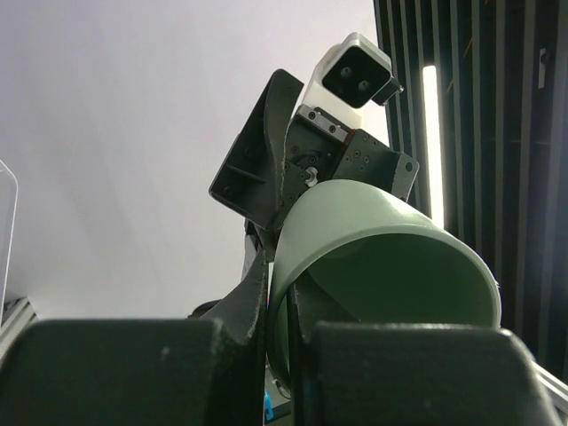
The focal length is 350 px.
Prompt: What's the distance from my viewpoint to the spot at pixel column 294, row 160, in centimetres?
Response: around 27.8 cm

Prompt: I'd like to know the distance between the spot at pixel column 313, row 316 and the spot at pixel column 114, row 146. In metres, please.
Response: around 0.743 m

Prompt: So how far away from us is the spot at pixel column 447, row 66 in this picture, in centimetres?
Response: around 226.9 cm

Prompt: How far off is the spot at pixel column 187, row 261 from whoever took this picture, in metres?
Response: around 0.826 m

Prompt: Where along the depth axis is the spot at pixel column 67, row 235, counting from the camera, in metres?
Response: around 0.729 m

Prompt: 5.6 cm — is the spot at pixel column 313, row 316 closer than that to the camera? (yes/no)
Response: no

